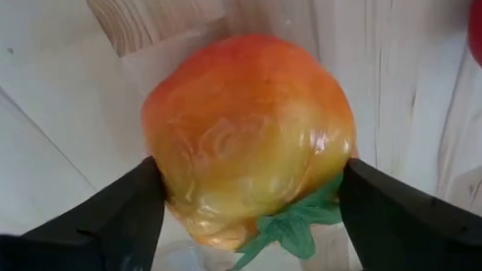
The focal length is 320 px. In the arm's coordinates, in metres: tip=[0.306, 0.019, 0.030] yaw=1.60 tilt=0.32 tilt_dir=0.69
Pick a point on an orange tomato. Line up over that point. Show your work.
Orange tomato: at (245, 139)
Where the gripper would land: (250, 172)
Gap right in the picture ≈ -0.005 m
Gap up in the picture ≈ 0.023 m
Picture right, in the arm's axes = (cos(yaw), sin(yaw)) = (cos(1.60), sin(1.60)) = (-0.029, 1.000)
Picture up, in the arm's axes = (-sin(yaw), cos(yaw)) = (-1.000, -0.029)
Move = gap right · picture right + gap up · picture up = -0.005 · (-0.029, 1.000) + 0.023 · (-1.000, -0.029) = (-0.023, -0.006) m
Target = tip + move = (0.306, 0.019) + (-0.023, -0.006) = (0.283, 0.013) m
Length of the move = √((-0.023)² + (-0.006)²) = 0.024 m
Lined up already (within 0.02 m)? 0.024 ≥ 0.02, so no
